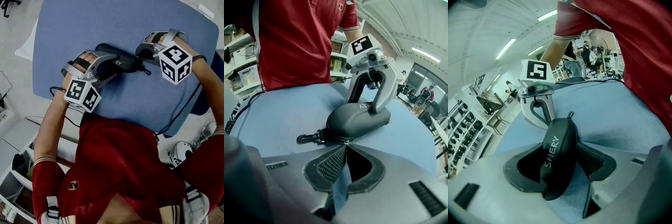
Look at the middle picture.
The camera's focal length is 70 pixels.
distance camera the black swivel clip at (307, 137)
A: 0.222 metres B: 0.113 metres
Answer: B
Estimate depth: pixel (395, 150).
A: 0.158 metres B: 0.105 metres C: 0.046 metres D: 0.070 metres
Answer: B
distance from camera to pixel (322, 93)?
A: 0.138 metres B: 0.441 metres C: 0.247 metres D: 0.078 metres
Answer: C
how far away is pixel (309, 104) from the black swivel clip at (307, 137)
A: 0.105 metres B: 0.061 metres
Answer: A
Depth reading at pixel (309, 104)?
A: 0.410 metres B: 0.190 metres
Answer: B
